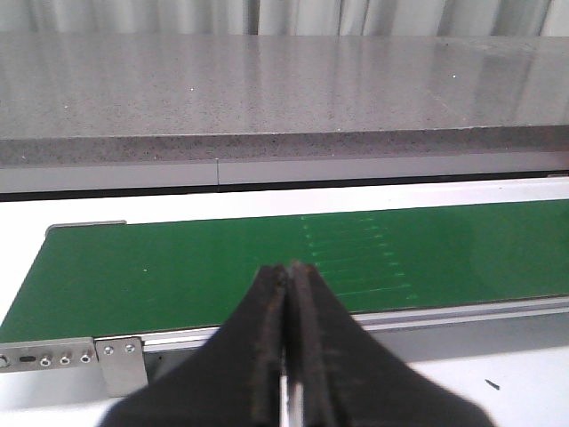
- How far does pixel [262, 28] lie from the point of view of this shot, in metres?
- 1.120 metres
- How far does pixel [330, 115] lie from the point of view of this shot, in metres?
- 0.676 metres
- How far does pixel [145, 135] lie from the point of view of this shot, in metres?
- 0.589 metres
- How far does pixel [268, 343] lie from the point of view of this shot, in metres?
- 0.078 metres
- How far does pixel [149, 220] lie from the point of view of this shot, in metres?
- 0.587 metres
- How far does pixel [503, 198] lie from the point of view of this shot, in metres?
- 0.664 metres
